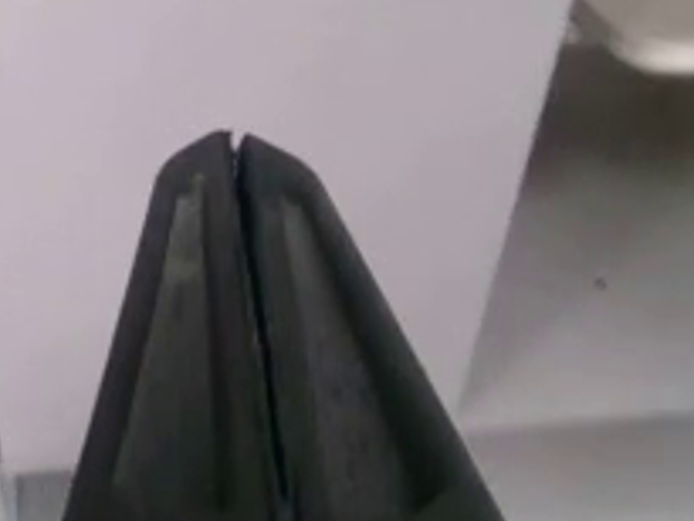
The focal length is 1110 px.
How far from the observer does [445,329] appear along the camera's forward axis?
549mm

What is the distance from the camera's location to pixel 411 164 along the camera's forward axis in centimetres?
47.0

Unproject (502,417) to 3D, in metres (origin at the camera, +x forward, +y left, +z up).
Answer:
(0.626, -0.078, -0.083)

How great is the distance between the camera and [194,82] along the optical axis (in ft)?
1.36

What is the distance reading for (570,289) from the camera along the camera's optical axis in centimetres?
68.3

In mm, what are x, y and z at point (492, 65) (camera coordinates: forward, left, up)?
(444, -52, 75)

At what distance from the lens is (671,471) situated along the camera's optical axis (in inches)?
28.52

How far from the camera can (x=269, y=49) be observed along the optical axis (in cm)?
41.3

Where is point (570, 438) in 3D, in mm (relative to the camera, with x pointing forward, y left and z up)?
(729, -130, -108)

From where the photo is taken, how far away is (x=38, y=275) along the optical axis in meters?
0.46

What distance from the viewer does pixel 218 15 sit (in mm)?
397

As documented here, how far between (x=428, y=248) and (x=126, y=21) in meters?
0.18

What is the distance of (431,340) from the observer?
0.55 meters
